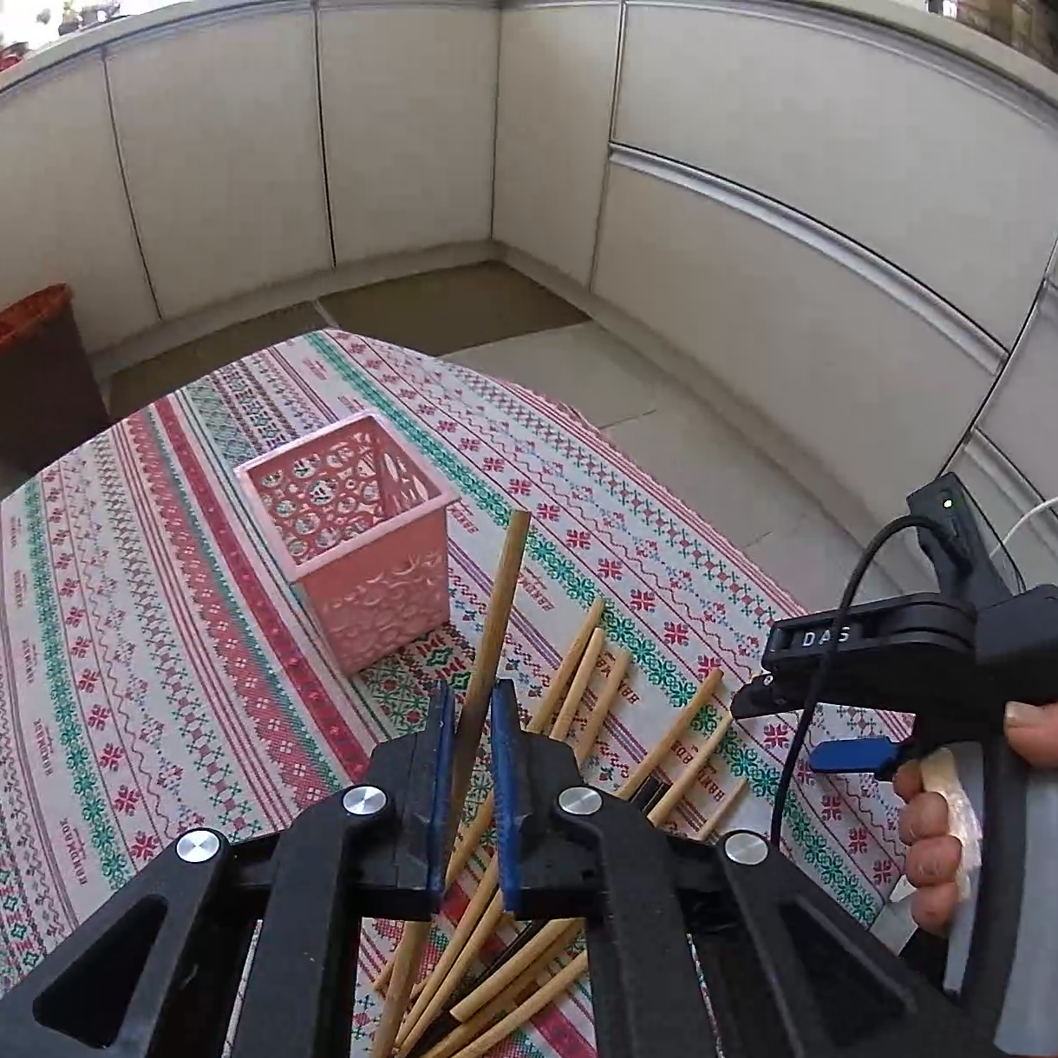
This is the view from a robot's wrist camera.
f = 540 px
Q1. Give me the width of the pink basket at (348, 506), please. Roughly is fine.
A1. Around 7cm

